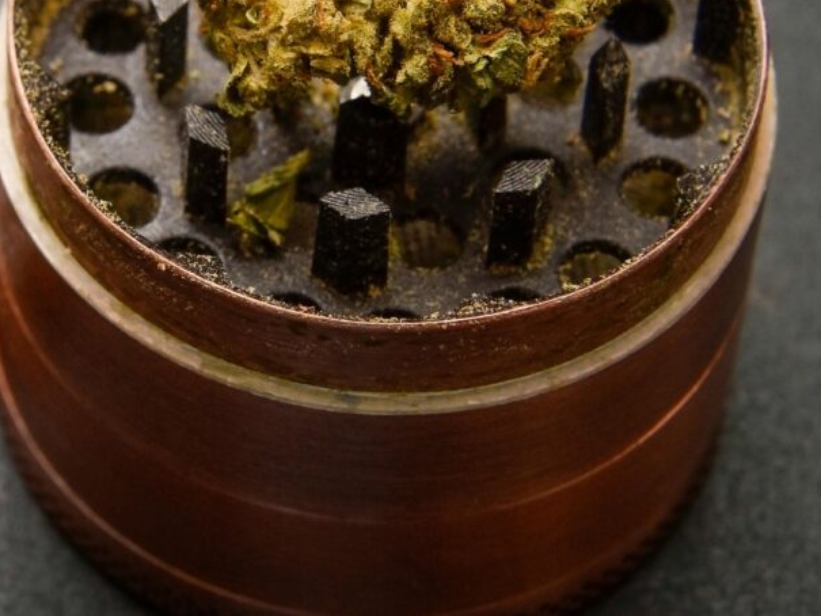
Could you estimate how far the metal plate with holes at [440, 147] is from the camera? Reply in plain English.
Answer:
It's roughly 256 mm from the lens.
